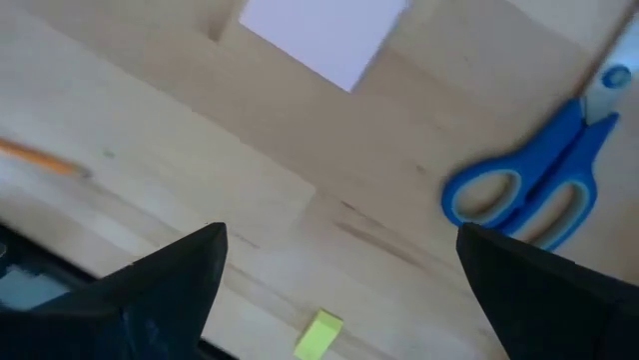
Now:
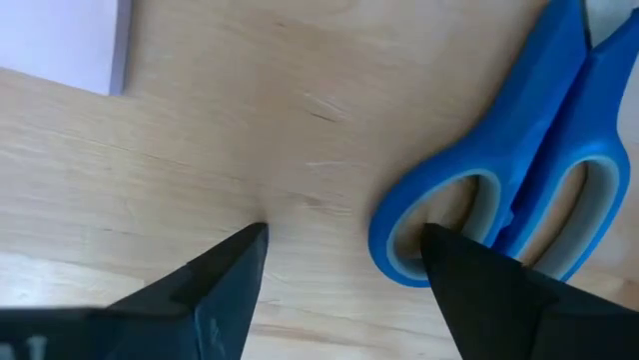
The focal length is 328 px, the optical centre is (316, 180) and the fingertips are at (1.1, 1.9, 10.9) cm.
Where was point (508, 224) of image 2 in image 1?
[520, 207]
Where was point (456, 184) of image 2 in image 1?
[499, 176]
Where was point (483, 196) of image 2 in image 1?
[511, 187]
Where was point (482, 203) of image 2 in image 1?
[510, 191]
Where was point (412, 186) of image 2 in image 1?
[474, 172]
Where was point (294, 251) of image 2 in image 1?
[399, 192]
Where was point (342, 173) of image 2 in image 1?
[440, 156]
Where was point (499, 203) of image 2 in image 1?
[518, 193]
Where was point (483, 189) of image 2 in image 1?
[513, 183]
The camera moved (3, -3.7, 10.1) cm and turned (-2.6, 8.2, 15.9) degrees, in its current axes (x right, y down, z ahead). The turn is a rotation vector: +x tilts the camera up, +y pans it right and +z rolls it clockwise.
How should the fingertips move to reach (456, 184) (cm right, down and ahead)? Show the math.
In image 1: (499, 176)
Lens distortion: small
With the camera's turn undone = (499, 176) rotated by (2.6, -8.2, -15.9) degrees = (433, 121)
Disparity in y = 121 - 184 = -63 px
Pixels from centre = 121 - 180 = -59 px
Depth = (focal length * move down - pixels from centre * move ahead) / disparity = (328 * (-3.7) - (-59) * 10.1) / (-63) = (-1213.6 - (-595.9)) / (-63) = -617.7 / (-63) = 9.8 cm
Right of the camera = (x - centre x) * depth / focal length = (456 - 316) * 9.8 / 328 = 4.2 cm
Down from the camera = (y - centre y) * depth / focal length = (184 - 180) * 9.8 / 328 = 0.1 cm
From the fingertips = (right, down, depth) - fingertips = (4.2, 0.1, 9.8) - (1.1, 1.9, 10.9) = (3.1, -1.8, -1.1) cm
Is that point where the fingertips would close? no
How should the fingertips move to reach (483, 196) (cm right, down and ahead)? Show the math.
In image 1: (511, 187)
Lens distortion: small
With the camera's turn undone = (511, 187) rotated by (2.6, -8.2, -15.9) degrees = (446, 128)
Disparity in y = 128 - 196 = -68 px
Pixels from centre = 128 - 180 = -52 px
Depth = (focal length * move down - pixels from centre * move ahead) / disparity = (328 * (-3.7) - (-52) * 10.1) / (-68) = (-1213.6 - (-525.2)) / (-68) = -688.4 / (-68) = 10.1 cm
Right of the camera = (x - centre x) * depth / focal length = (483 - 316) * 10.1 / 328 = 5.1 cm
Down from the camera = (y - centre y) * depth / focal length = (196 - 180) * 10.1 / 328 = 0.5 cm
From the fingertips = (right, down, depth) - fingertips = (5.1, 0.5, 10.1) - (1.1, 1.9, 10.9) = (4.0, -1.4, -0.8) cm
Is that point where the fingertips would close? maybe
